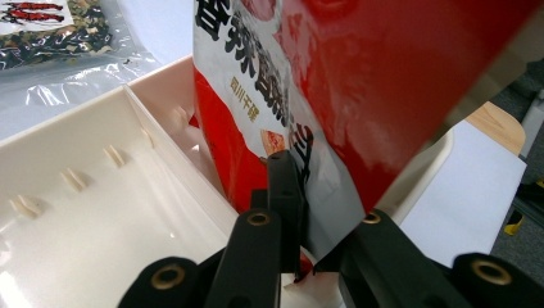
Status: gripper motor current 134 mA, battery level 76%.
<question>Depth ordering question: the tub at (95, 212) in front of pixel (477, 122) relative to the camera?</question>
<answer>Yes.</answer>
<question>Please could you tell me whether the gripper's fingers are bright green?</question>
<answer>No, the gripper's fingers are black.</answer>
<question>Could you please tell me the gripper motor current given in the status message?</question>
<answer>134 mA</answer>
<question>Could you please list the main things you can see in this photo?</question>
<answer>Packaged bags, white bin, black gripper, table</answer>
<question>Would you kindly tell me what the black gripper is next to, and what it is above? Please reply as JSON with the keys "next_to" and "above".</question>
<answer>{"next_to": "red and white bag", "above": "white bin"}</answer>
